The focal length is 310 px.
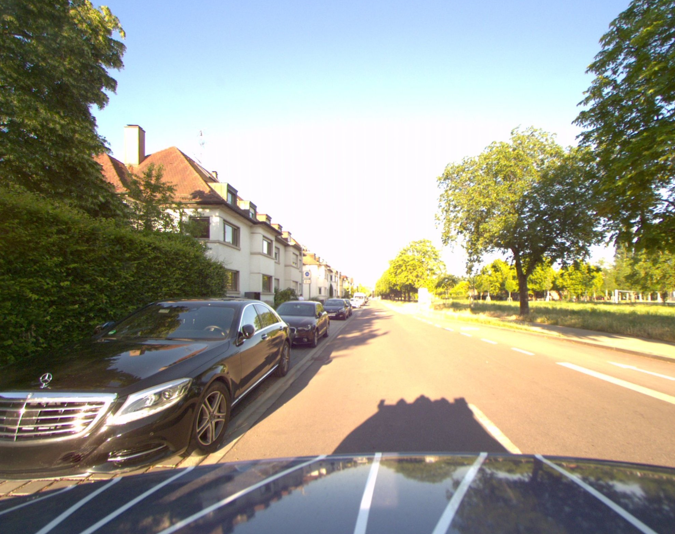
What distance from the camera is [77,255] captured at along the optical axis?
22.1 feet

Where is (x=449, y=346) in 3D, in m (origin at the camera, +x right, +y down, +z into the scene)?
(3.70, 2.57, 9.58)

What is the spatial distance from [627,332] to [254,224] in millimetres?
22373

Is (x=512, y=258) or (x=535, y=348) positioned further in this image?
(x=512, y=258)

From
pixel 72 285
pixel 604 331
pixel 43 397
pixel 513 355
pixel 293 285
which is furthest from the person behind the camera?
pixel 293 285

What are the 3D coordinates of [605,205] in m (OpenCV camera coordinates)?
(9.78, -2.27, 10.36)

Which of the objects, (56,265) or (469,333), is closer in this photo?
(56,265)

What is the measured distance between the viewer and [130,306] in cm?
824

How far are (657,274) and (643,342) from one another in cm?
2969

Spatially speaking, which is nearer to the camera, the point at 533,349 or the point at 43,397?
the point at 43,397

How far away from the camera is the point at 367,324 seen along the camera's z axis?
18585 millimetres

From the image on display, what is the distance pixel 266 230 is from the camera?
2591 cm

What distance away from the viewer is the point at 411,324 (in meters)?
17.2

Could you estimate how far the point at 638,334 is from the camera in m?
8.73

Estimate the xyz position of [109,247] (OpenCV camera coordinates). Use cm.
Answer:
(-507, -38, 794)

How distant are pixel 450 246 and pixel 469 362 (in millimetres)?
12015

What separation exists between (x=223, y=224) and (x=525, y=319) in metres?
18.7

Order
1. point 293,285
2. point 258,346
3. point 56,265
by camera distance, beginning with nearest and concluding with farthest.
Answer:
1. point 258,346
2. point 56,265
3. point 293,285

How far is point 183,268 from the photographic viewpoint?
10.3m

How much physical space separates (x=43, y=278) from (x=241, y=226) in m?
17.2

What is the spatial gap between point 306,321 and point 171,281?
395cm

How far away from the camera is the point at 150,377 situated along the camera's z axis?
10.2ft

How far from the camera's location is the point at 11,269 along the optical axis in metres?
5.75
